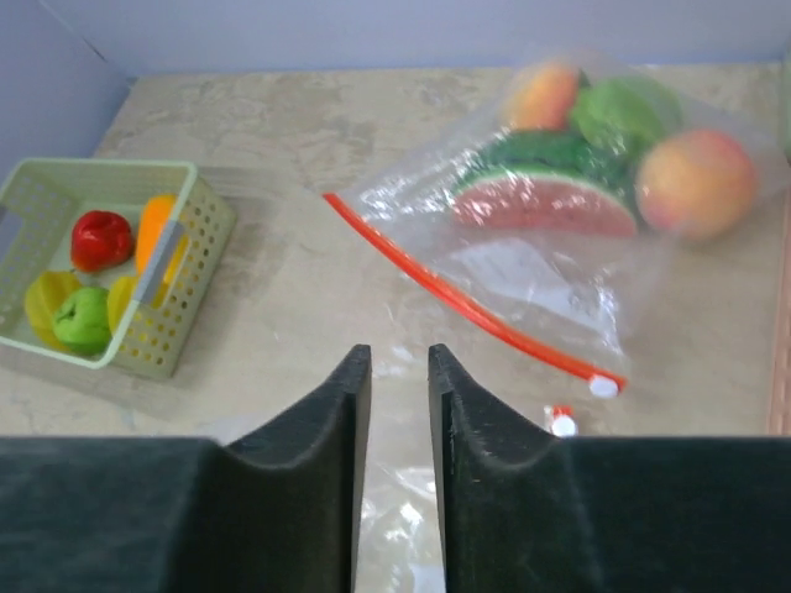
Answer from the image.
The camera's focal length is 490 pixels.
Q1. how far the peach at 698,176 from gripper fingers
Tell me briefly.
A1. Something like 10.6 in.

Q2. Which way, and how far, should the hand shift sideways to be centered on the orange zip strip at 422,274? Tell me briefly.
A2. For the orange zip strip at 422,274: 0.6 in right.

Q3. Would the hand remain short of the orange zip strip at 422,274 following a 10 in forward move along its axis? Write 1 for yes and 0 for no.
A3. 0

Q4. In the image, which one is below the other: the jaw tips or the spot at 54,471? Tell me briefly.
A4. In the image, the spot at 54,471 is below the jaw tips.

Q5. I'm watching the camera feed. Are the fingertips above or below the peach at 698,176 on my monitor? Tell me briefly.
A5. The fingertips appear below the peach at 698,176 in the shot.

